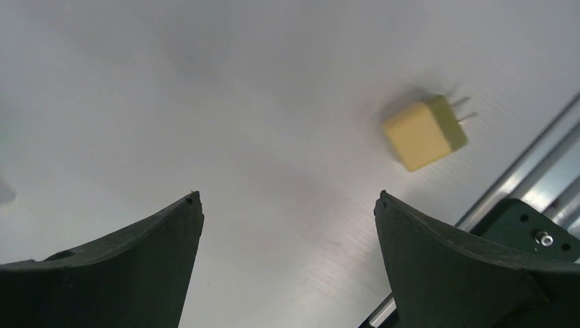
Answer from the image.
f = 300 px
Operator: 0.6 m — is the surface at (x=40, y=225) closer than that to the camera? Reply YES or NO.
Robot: YES
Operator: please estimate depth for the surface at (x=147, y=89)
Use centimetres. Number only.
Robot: 24.7
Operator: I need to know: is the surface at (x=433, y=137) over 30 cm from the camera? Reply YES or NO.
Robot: NO
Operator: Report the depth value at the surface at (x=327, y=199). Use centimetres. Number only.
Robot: 25.1
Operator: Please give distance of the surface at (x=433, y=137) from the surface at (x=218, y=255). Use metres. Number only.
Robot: 0.209
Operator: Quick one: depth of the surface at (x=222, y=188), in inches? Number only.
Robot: 10.2
